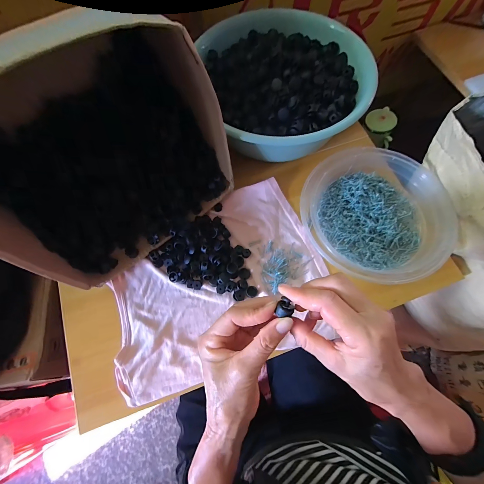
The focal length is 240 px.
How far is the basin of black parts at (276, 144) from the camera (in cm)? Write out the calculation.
Edge pixels: (201, 58), (374, 58)
True size ≈ 29.4 cm
Size in the image = 374 - 201 = 173 px
Depth = focal length · true size / size in the image = 240 · 29.4 / 173 = 40.8 cm
